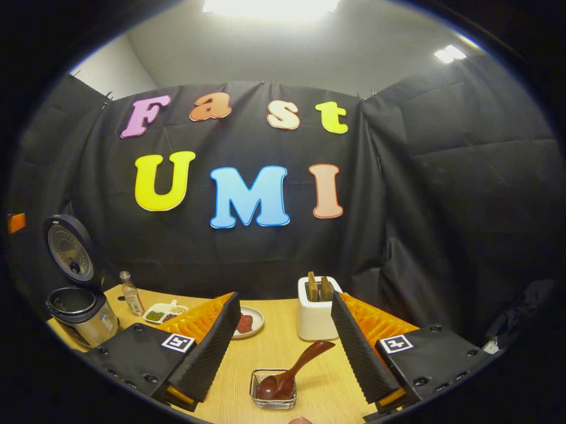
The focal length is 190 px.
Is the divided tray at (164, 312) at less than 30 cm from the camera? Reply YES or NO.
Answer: NO
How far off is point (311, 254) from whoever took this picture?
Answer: Around 92.5 cm
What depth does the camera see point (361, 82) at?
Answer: Around 120.4 cm
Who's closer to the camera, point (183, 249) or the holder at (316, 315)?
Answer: The holder at (316, 315)
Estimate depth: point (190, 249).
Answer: Around 80.1 cm
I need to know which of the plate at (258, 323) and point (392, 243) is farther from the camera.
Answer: Point (392, 243)
